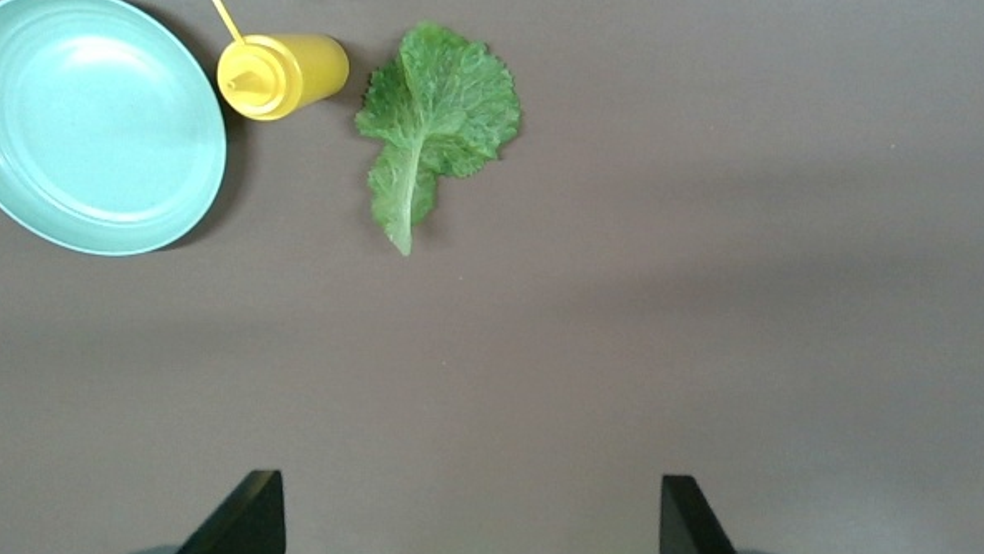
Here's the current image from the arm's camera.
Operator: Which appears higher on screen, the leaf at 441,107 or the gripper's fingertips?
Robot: the leaf at 441,107
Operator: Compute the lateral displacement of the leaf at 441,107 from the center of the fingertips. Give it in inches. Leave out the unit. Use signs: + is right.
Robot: -1.9
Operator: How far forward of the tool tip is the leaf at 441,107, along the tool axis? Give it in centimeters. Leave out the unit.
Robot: 34.6
